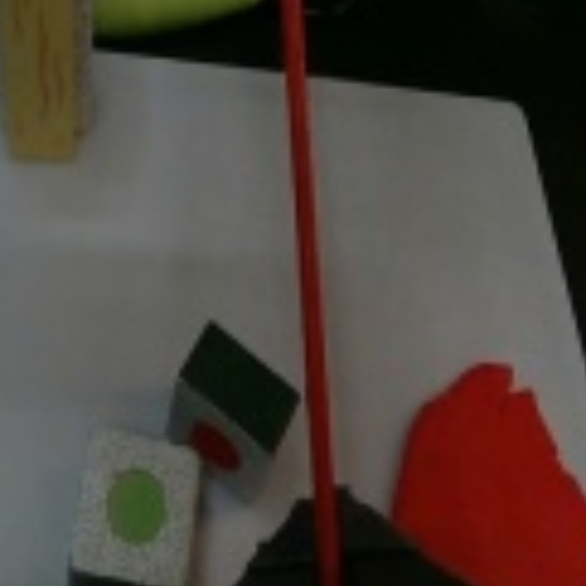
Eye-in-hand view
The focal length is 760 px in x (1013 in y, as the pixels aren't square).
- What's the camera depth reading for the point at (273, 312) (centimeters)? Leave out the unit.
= 31.0
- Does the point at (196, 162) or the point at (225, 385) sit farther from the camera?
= point at (196, 162)
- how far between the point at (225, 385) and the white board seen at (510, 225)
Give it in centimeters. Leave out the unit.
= 17.7
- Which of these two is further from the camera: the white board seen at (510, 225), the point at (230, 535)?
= white board seen at (510, 225)
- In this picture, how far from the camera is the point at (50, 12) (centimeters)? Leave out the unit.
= 27.1
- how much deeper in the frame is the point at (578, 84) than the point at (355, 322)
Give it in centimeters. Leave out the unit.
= 10.0
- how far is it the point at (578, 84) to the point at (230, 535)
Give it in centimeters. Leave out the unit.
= 27.7
